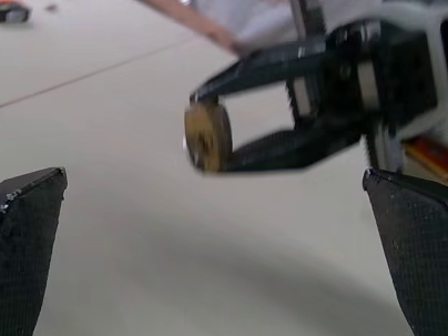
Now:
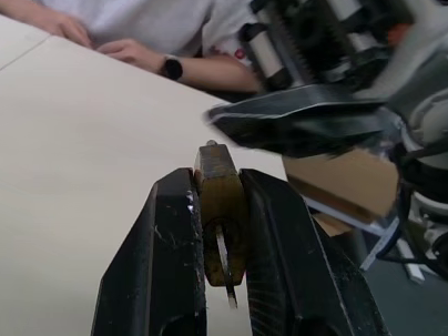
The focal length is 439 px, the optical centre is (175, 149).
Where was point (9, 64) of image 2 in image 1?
[160, 53]
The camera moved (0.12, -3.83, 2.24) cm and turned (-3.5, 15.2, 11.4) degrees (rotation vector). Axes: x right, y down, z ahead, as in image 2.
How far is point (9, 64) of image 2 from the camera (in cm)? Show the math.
Match in image 1: (160, 53)
Lens distortion: small
Corrected for the turn = (160, 53) rotated by (3.5, -15.2, -11.4) degrees = (16, 36)
Shift in y = 36 - 64 = -28 px
Pixels from centre = 36 - 149 = -113 px
Depth = (focal length * move down - pixels from centre * move ahead) / shift = (439 * (-3.83) - (-113) * 2.24) / (-28) = (-1681.37 - (-253.12)) / (-28) = -1428.25 / (-28) = 51.0 cm
